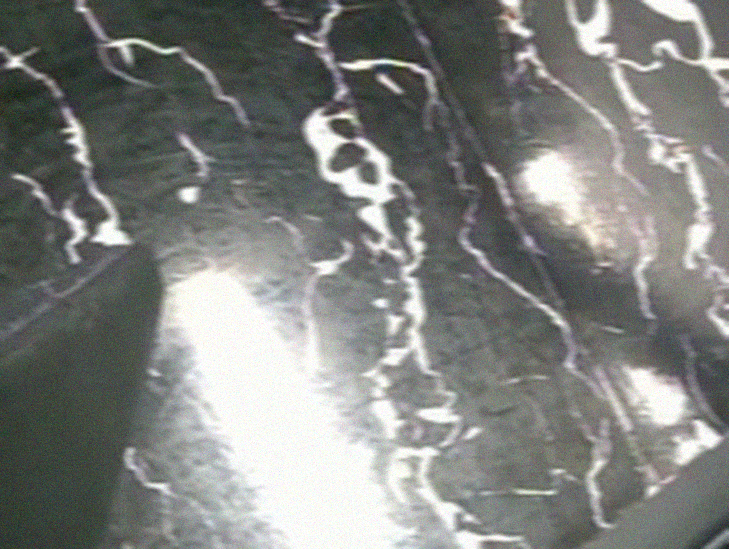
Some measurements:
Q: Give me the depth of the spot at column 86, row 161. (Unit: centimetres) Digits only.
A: 39.0
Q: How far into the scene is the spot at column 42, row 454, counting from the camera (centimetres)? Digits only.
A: 11.7
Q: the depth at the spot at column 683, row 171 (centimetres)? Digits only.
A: 46.3
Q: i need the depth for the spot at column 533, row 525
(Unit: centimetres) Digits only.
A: 43.1
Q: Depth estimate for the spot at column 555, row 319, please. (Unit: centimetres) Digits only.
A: 43.9
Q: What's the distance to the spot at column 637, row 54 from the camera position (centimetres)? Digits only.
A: 46.0
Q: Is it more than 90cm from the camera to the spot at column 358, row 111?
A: no
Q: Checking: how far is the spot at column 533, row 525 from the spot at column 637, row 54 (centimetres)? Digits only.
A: 20.5
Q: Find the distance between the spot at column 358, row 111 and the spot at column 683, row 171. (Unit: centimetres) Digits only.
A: 15.2
